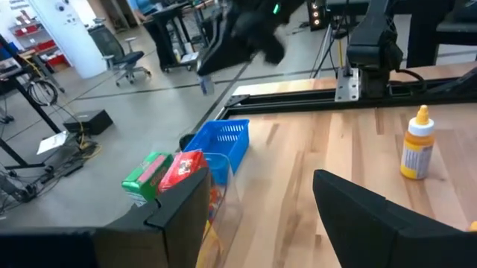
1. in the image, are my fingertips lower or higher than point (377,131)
lower
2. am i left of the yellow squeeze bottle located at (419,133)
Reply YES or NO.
YES
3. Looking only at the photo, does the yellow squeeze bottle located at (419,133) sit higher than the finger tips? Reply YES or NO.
YES
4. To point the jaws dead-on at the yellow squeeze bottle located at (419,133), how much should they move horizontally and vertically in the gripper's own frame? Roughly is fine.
right: 23 centimetres and down: 5 centimetres
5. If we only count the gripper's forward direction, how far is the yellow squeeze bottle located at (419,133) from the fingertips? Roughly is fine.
21 centimetres
